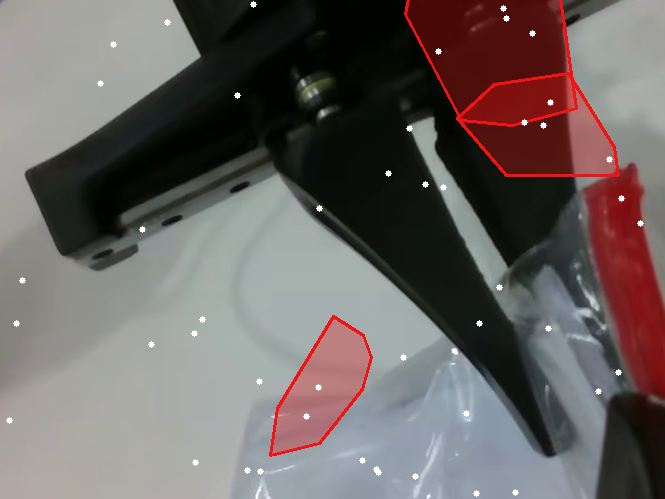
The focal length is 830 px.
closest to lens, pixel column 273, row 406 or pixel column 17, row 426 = pixel column 273, row 406
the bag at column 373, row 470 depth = 26.4 cm
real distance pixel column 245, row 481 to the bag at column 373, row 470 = 5.2 cm
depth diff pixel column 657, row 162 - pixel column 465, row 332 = 11.3 cm
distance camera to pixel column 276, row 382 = 30.5 cm
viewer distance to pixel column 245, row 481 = 29.1 cm
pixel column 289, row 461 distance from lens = 28.4 cm
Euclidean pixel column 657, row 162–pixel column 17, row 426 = 29.2 cm
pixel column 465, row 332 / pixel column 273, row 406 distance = 16.6 cm
